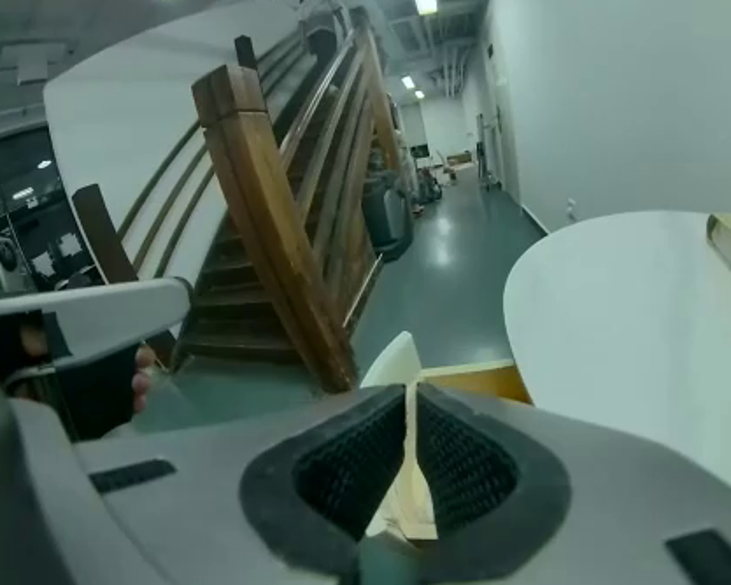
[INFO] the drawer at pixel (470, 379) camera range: 35.8 cm.
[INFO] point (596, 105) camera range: 64.3 cm.
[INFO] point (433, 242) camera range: 227.1 cm.
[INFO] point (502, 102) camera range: 206.8 cm.
